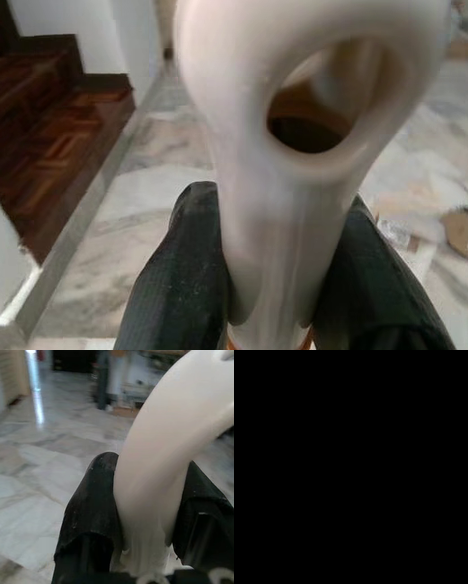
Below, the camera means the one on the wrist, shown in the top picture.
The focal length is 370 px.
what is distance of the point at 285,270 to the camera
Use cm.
The distance from the camera to the point at 285,270 is 6.3 centimetres.
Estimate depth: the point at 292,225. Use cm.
In camera coordinates, the point at 292,225 has a depth of 5.7 centimetres.
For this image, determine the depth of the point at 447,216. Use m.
Seen from the camera, the point at 447,216 lies at a depth of 1.090 metres.
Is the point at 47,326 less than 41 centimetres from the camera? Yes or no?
No
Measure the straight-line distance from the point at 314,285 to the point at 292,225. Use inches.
Going straight from the point at 314,285 to the point at 292,225 covers 0.7 inches.
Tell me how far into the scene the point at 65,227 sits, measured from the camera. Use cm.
The point at 65,227 sits 103.3 centimetres from the camera.
